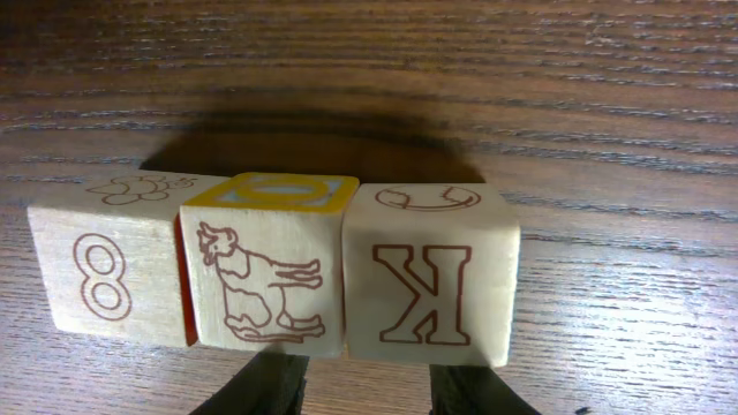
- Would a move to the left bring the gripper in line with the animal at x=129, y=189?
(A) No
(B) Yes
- B
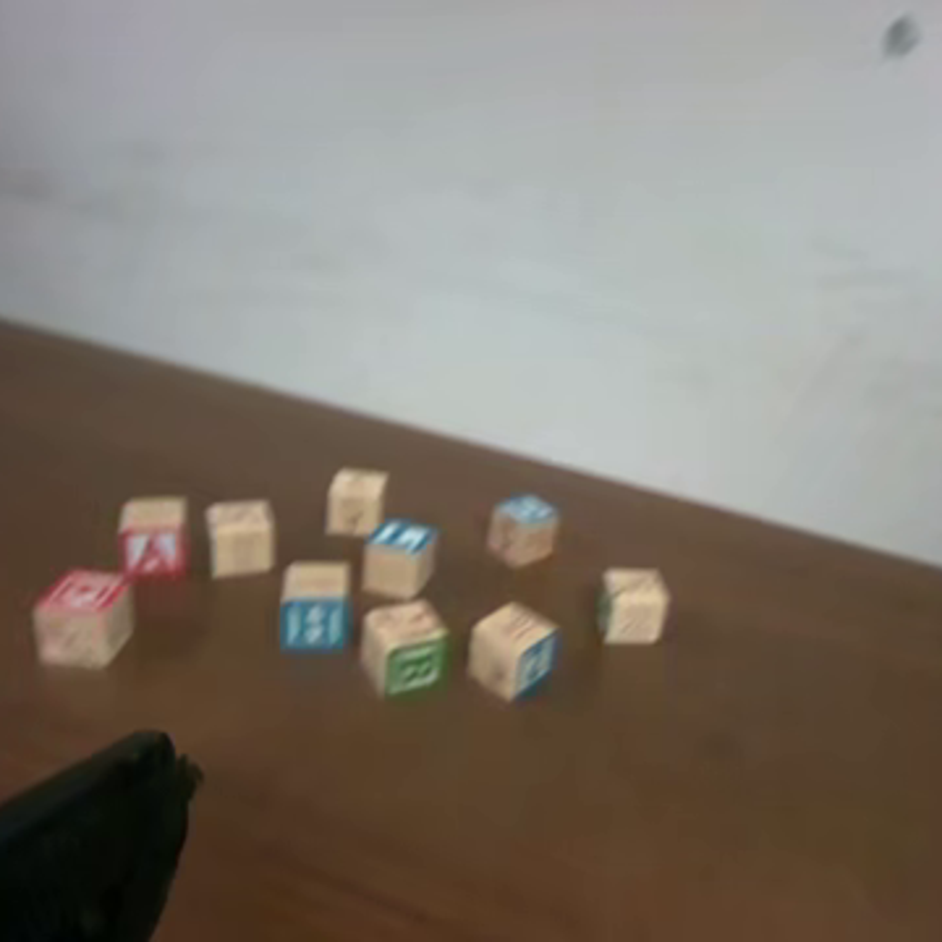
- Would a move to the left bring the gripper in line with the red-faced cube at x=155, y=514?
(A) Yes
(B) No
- A
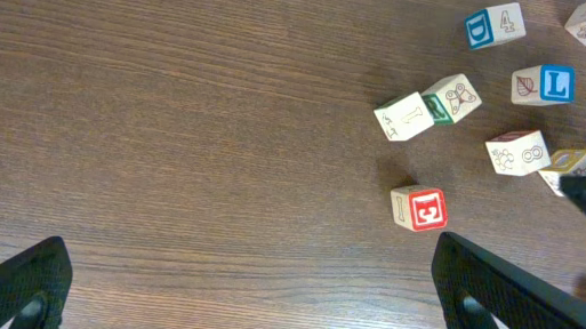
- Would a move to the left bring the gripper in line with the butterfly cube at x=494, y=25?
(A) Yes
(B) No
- B
